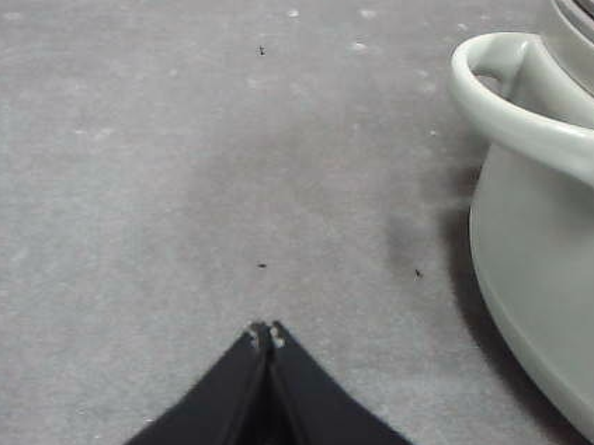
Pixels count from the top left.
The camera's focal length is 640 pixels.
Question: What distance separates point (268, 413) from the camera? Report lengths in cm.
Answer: about 11 cm

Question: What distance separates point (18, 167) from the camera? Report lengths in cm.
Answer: about 36 cm

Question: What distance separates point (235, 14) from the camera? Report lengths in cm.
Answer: about 55 cm

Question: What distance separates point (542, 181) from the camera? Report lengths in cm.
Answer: about 21 cm

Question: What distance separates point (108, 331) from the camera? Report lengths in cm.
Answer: about 27 cm

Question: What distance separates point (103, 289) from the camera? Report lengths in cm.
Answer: about 29 cm

